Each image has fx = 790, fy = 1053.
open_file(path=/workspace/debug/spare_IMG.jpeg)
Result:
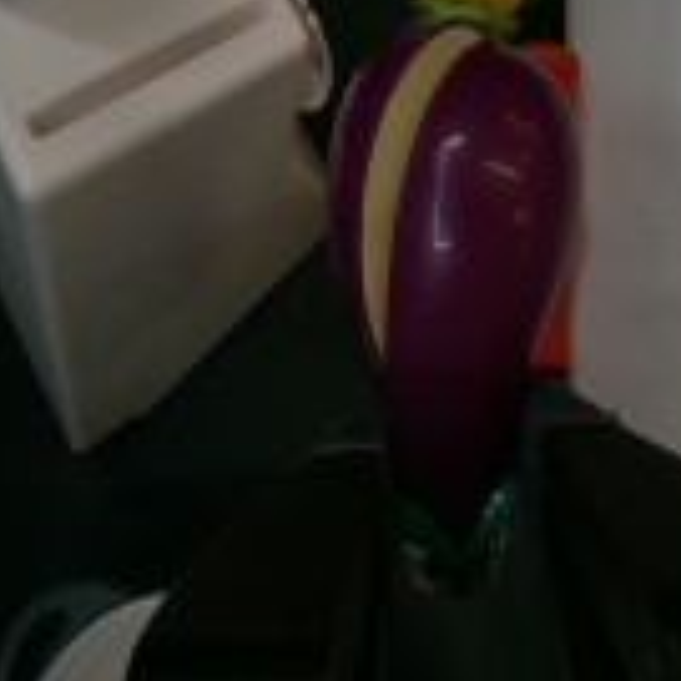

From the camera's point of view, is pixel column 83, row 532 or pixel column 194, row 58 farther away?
Pixel column 83, row 532.

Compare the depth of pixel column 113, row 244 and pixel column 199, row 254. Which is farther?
Pixel column 199, row 254.

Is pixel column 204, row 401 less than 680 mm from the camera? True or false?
True.

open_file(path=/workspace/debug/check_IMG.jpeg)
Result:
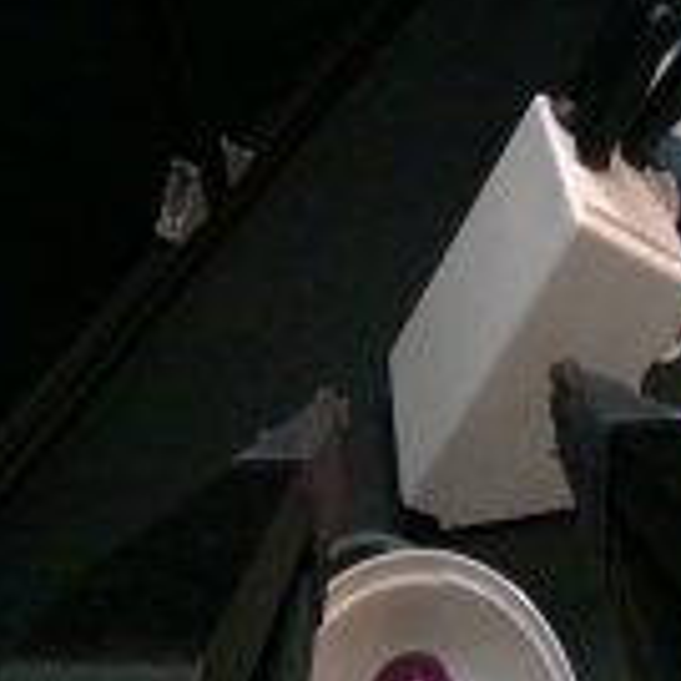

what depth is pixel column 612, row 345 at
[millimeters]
318 mm.

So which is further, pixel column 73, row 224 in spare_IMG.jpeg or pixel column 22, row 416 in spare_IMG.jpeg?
Pixel column 22, row 416 in spare_IMG.jpeg.

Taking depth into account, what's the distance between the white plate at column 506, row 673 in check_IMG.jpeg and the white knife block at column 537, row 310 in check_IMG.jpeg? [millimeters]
107 mm.

